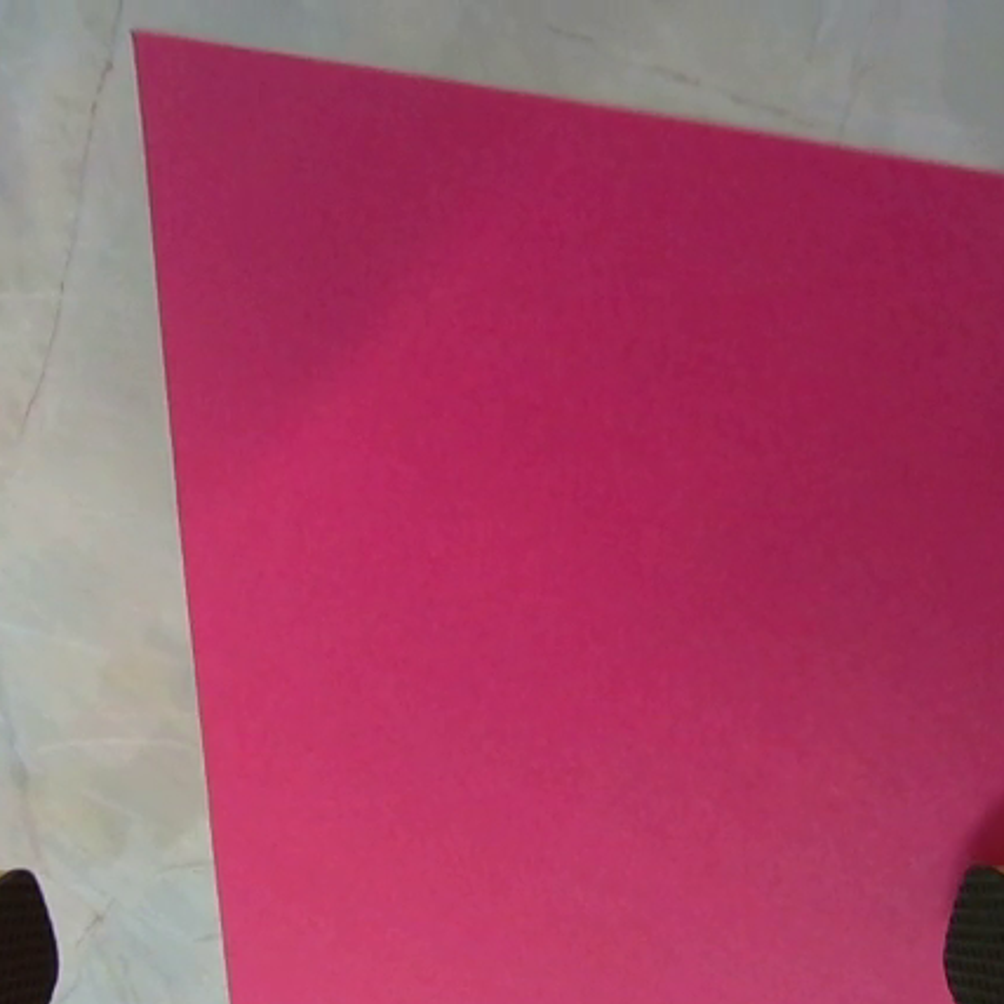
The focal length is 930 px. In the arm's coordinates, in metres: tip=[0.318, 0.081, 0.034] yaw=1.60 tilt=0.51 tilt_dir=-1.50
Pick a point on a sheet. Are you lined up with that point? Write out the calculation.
Sheet: pixel (685, 610)
Spot straight below the gripper: (595, 778)
Offset right in the picture ≈ 0.010 m
Offset up in the picture ≈ 0.026 m
Picture right, in the arm's axes = (cos(yaw), sin(yaw)) = (cos(1.60), sin(1.60)) = (-0.029, 1.000)
Picture up, in the arm's axes = (-sin(yaw), cos(yaw)) = (-1.000, -0.029)
Move = offset right × picture right + offset up × picture up = 0.010 × (-0.029, 1.000) + 0.026 × (-1.000, -0.029) = (-0.026, 0.009) m
Target = tip + move = (0.318, 0.081) + (-0.026, 0.009) = (0.292, 0.090) m
Length of the move = √((-0.026)² + 0.009²) = 0.028 m
Lined up (within 0.02 m)? 0.028 ≥ 0.02, so no
